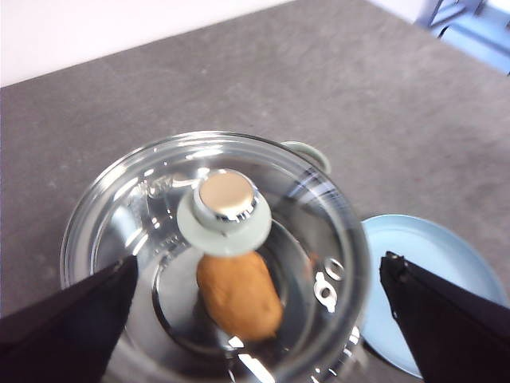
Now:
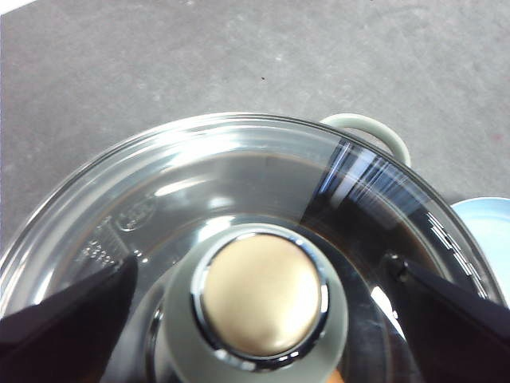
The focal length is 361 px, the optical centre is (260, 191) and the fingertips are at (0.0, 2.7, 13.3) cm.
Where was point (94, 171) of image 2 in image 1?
[140, 154]
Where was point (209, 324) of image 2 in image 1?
[204, 203]
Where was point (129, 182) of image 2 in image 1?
[159, 163]
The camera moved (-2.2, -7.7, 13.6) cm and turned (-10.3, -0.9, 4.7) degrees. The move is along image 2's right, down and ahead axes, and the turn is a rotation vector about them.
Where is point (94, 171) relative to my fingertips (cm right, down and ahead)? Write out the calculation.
Match in image 1: (140, 154)
Lens distortion: small
Corrected for the turn = (140, 154) rotated by (10.3, 0.9, -4.7) degrees = (137, 97)
Disparity in y = 97 - 171 = -74 px
Pixels from centre = 97 - 191 = -94 px
Depth = (focal length × move down - pixels from centre × move ahead) / disparity = (361 × (-7.7) - (-94) × 13.6) / (-74) = (-2779.7 - (-1278.4)) / (-74) = -1501.3 / (-74) = 20.3 cm
Right of the camera = (x - centre x) × depth / focal length = (94 - 260) × 20.3 / 361 = -9.3 cm
Down from the camera = (y - centre y) × depth / focal length = (171 - 191) × 20.3 / 361 = -1.1 cm
From the fingertips = (right, down, depth) - fingertips = (-9.3, -1.1, 20.3) - (0.0, 2.7, 13.3) = (-9.3, -3.8, 7.0) cm
Between the fingers? no
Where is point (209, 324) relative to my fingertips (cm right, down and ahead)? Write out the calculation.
Match in image 1: (204, 203)
Lens distortion: small
Corrected for the turn = (204, 203) rotated by (10.3, 0.9, -4.7) degrees = (208, 142)
Disparity in y = 142 - 324 = -182 px
Pixels from centre = 142 - 191 = -49 px
Depth = (focal length × move down - pixels from centre × move ahead) / disparity = (361 × (-7.7) - (-49) × 13.6) / (-182) = (-2779.7 - (-666.4)) / (-182) = -2113.3 / (-182) = 11.6 cm
Right of the camera = (x - centre x) × depth / focal length = (209 - 260) × 11.6 / 361 = -1.6 cm
Down from the camera = (y - centre y) × depth / focal length = (324 - 191) × 11.6 / 361 = 4.3 cm
From the fingertips = (right, down, depth) - fingertips = (-1.6, 4.3, 11.6) - (0.0, 2.7, 13.3) = (-1.6, 1.6, -1.7) cm
Between the fingers? yes
